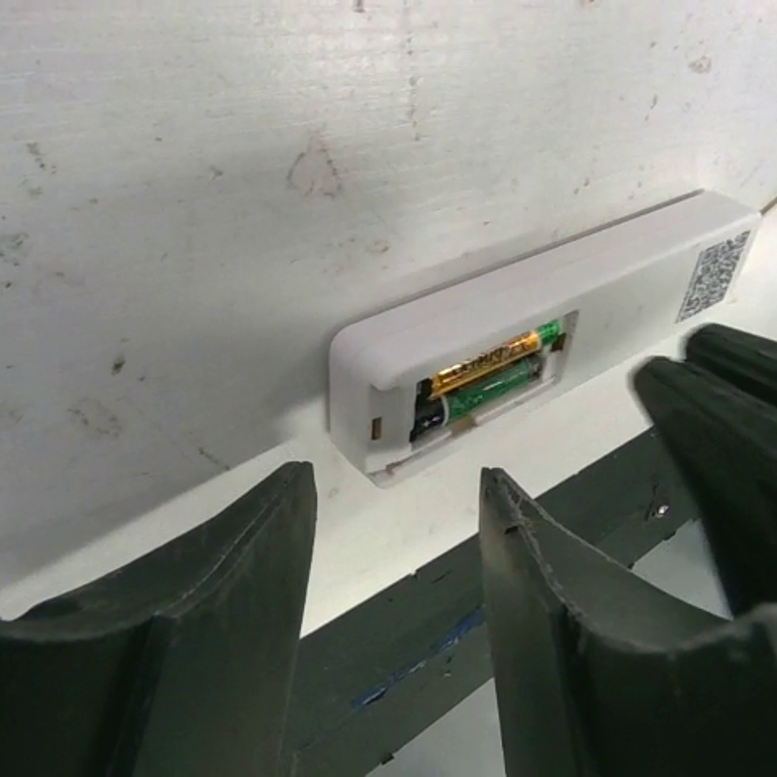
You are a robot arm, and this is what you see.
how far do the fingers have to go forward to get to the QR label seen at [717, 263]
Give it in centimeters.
Around 8 centimeters
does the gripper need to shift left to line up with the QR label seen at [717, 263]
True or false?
False
